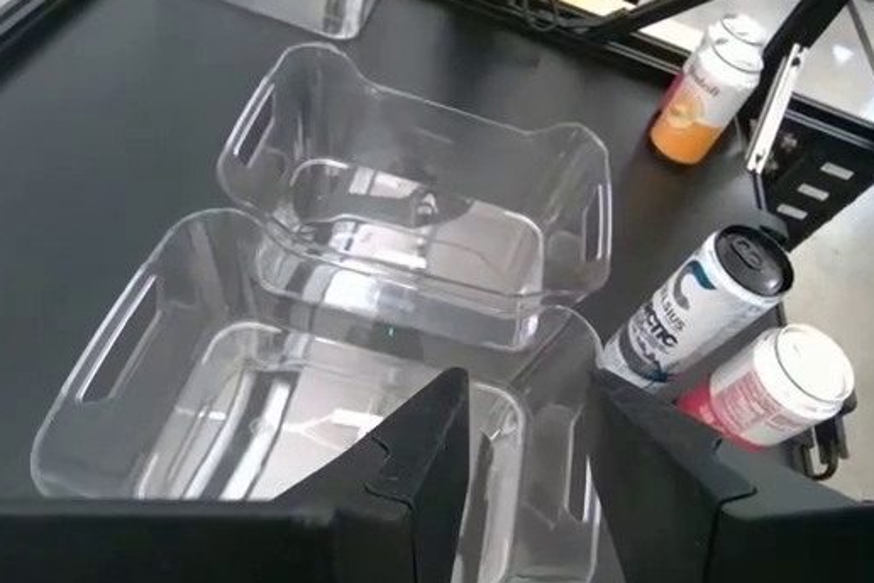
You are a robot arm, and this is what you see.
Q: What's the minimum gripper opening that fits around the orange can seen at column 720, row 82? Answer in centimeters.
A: Roughly 6.6 centimeters
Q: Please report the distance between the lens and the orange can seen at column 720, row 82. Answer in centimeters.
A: Roughly 54.4 centimeters
